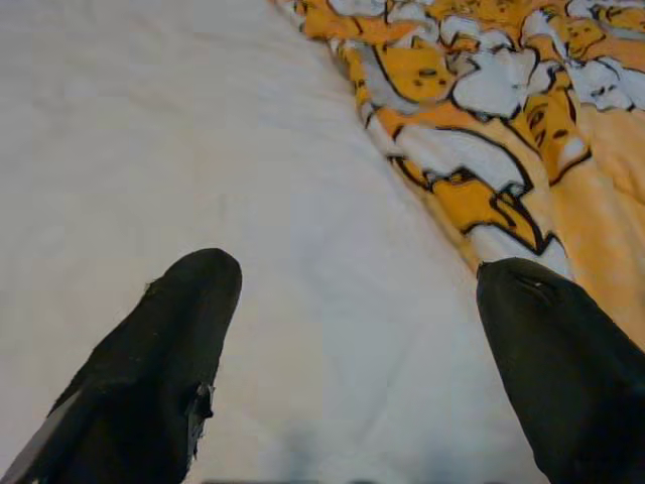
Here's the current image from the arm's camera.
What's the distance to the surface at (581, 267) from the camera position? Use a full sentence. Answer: The distance between the lens and the surface at (581, 267) is 316 mm.
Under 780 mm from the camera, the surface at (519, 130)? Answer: Yes.
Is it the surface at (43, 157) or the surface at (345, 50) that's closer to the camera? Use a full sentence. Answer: Of the surface at (43, 157) and the surface at (345, 50), the camera is closer to the surface at (43, 157).
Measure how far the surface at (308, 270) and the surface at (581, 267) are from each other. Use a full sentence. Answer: distance from the surface at (308, 270) to the surface at (581, 267) is roughly 211 mm
